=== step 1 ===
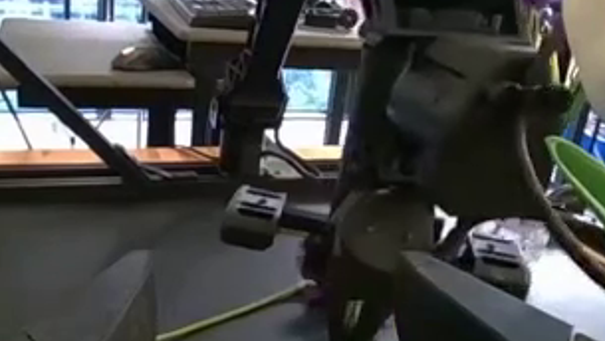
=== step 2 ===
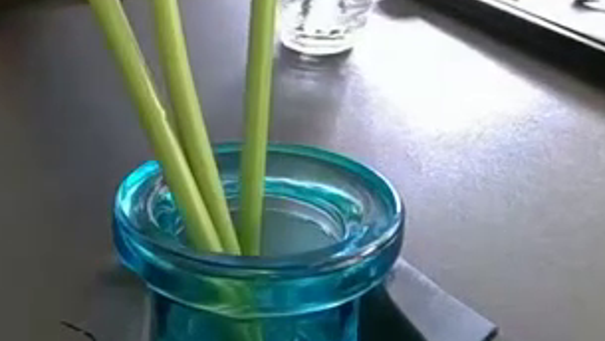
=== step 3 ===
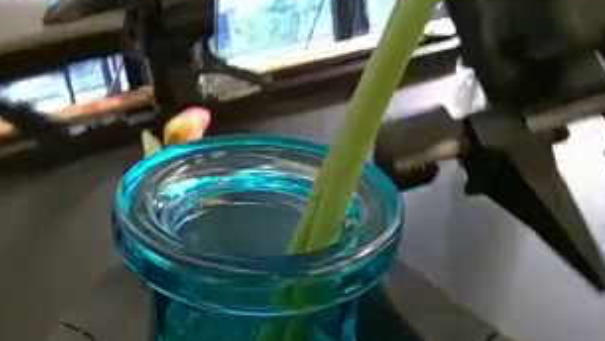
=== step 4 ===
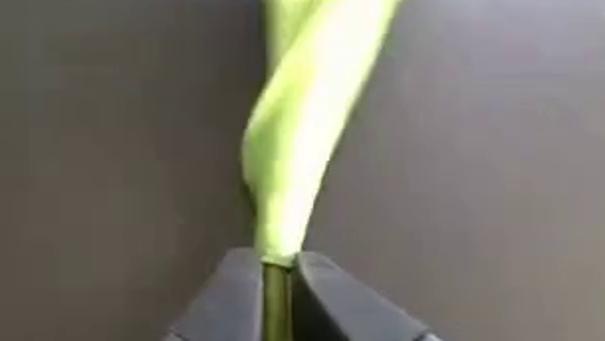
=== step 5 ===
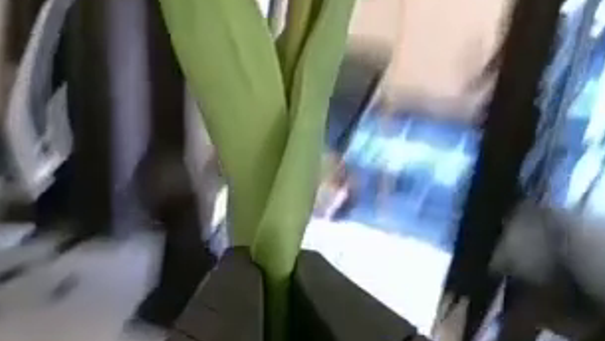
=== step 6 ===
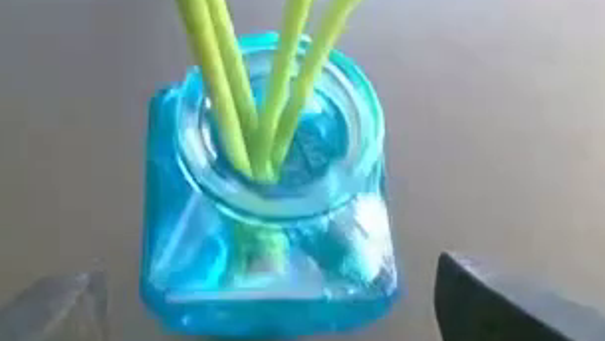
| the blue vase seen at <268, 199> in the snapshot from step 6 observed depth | 14.0 centimeters. |
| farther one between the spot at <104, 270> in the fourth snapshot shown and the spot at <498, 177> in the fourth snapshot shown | The spot at <498, 177> in the fourth snapshot shown. |
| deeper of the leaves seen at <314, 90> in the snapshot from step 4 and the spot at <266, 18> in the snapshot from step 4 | The spot at <266, 18> in the snapshot from step 4. |
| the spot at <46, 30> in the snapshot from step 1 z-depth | 141.6 centimeters. |
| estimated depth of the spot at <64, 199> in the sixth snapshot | 26.4 centimeters. |
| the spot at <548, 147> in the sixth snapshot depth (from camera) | 29.9 centimeters. |
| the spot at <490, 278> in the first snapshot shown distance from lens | 38.5 centimeters. |
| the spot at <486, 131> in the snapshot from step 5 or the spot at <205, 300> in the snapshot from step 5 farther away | The spot at <486, 131> in the snapshot from step 5. |
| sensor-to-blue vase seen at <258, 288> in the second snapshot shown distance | 8.7 centimeters. |
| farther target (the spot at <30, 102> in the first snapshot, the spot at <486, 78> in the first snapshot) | The spot at <30, 102> in the first snapshot. |
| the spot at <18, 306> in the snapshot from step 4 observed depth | 10.9 centimeters. |
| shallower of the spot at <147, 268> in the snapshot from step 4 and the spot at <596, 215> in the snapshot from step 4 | The spot at <147, 268> in the snapshot from step 4. |
